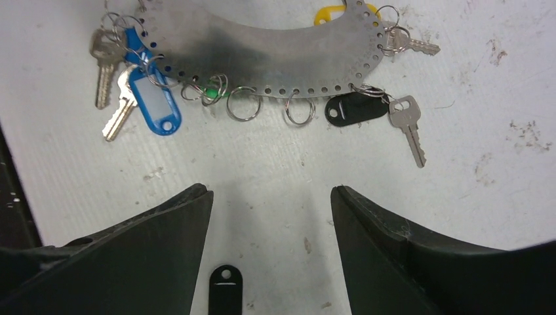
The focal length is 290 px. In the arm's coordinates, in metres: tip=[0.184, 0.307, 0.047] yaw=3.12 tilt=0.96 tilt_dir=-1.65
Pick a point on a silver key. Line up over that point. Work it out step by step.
Silver key: pixel (404, 117)
Spot straight below the gripper: (265, 189)
Offset right in the picture: about 0.100 m
Offset up in the picture: about 0.052 m
Picture right, in the arm's axes = (cos(yaw), sin(yaw)) = (cos(3.12), sin(3.12)) = (-1.000, 0.022)
Picture up, in the arm's axes = (-sin(yaw), cos(yaw)) = (-0.022, -1.000)
Move = offset right * picture right + offset up * picture up = 0.100 * (-1.000, 0.022) + 0.052 * (-0.022, -1.000) = (-0.101, -0.050) m
New position = tip + move = (0.184, 0.307) + (-0.101, -0.050) = (0.083, 0.257) m
Length of the move = sqrt((-0.101)^2 + (-0.050)^2) = 0.113 m
Lined up already (within 0.02 m)? 0.113 >= 0.02, so no
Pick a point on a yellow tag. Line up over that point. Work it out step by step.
Yellow tag: pixel (323, 14)
Spot straight below the gripper: (265, 189)
Offset right in the picture: about 0.041 m
Offset up in the picture: about 0.127 m
Picture right, in the arm's axes = (cos(yaw), sin(yaw)) = (cos(3.12), sin(3.12)) = (-1.000, 0.022)
Picture up, in the arm's axes = (-sin(yaw), cos(yaw)) = (-0.022, -1.000)
Move = offset right * picture right + offset up * picture up = 0.041 * (-1.000, 0.022) + 0.127 * (-0.022, -1.000) = (-0.044, -0.126) m
New position = tip + move = (0.184, 0.307) + (-0.044, -0.126) = (0.140, 0.181) m
Length of the move = sqrt((-0.044)^2 + (-0.126)^2) = 0.133 m
Lined up already (within 0.02 m)? 0.133 >= 0.02, so no
